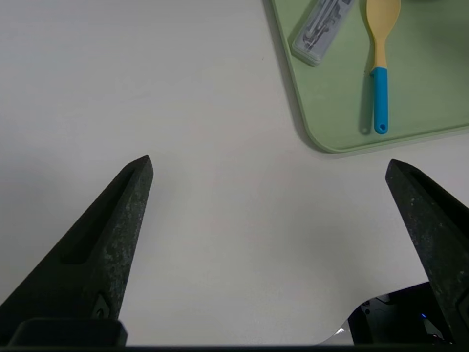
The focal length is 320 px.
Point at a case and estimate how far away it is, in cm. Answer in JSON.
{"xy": [320, 30], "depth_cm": 33.1}
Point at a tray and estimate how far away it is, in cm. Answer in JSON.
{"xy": [444, 74], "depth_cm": 36.0}
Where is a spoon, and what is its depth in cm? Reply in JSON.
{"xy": [379, 63], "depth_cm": 33.6}
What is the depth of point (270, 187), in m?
0.304
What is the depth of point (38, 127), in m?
0.281
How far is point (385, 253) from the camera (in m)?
0.310
